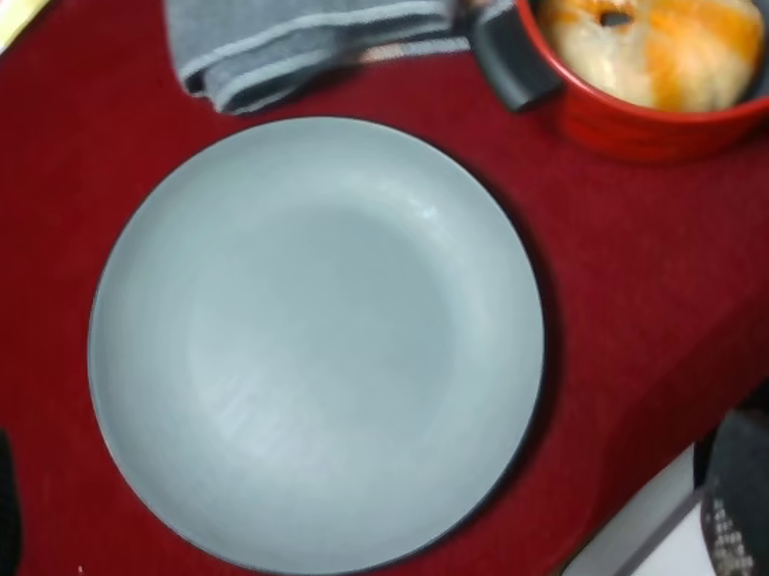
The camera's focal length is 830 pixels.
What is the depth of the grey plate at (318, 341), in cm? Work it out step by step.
Real size ≈ 21.8 cm
Edge pixels: (89, 347), (542, 347)
Apparent size = 542 - 89 = 453 px
Depth = focal length · real size / apparent size = 830 · 21.8 / 453 = 39.9 cm
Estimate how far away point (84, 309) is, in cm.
43.8
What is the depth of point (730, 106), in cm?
39.0
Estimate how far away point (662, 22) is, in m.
0.380
